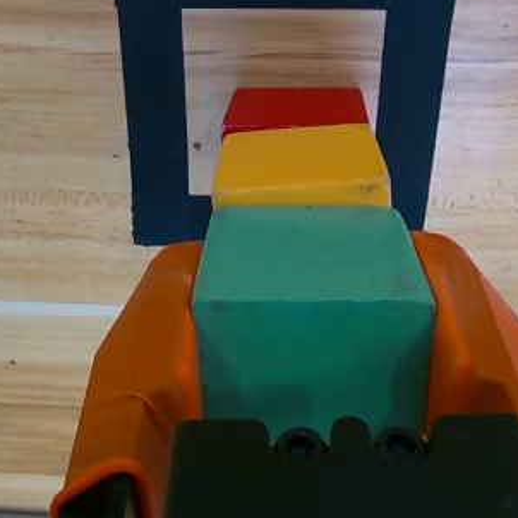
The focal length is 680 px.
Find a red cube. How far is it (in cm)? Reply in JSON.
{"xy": [295, 108], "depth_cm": 19.5}
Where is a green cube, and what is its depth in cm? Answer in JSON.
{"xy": [313, 316], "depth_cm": 11.2}
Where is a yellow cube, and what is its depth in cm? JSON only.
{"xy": [299, 167], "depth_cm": 15.0}
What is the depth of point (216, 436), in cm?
7.7
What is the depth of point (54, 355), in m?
0.27
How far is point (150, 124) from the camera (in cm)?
22.4
